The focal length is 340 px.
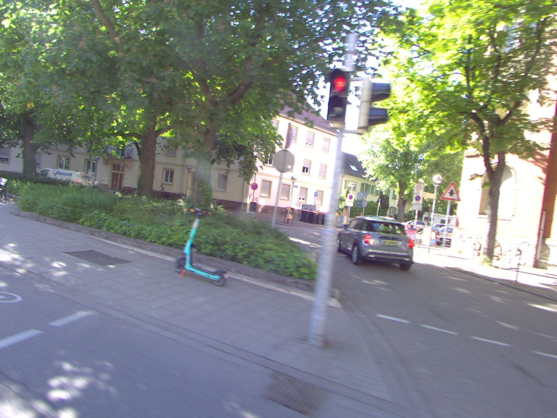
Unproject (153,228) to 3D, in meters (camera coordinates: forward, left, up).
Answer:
(8.39, 3.03, -0.46)

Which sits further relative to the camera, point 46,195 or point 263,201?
point 263,201

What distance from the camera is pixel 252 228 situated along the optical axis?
30.4ft

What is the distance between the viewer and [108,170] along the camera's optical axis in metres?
39.2

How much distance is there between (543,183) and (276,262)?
1435cm

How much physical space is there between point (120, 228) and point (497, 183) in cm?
1364

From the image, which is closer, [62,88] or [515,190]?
[62,88]

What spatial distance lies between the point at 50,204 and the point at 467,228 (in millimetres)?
18447

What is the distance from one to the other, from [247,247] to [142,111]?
5.04 metres

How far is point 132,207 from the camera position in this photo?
38.1 ft

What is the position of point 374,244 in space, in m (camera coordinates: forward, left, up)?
(9.59, -2.70, -0.96)

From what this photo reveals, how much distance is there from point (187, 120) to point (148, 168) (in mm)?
10279

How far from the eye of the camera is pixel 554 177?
47.7 feet

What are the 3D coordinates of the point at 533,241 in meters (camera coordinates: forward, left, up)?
(14.80, -11.18, -1.37)

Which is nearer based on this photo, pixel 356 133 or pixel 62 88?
pixel 356 133

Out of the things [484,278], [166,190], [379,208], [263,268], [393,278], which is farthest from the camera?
[379,208]

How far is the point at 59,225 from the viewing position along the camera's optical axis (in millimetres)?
9350

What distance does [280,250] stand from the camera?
7.03m

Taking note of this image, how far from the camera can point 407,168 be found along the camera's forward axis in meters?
41.8

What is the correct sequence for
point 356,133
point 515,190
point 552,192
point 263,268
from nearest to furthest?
point 356,133 < point 263,268 < point 552,192 < point 515,190

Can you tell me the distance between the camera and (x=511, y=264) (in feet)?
48.8

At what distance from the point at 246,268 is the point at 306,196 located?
108ft

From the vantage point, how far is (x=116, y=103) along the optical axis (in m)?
7.39
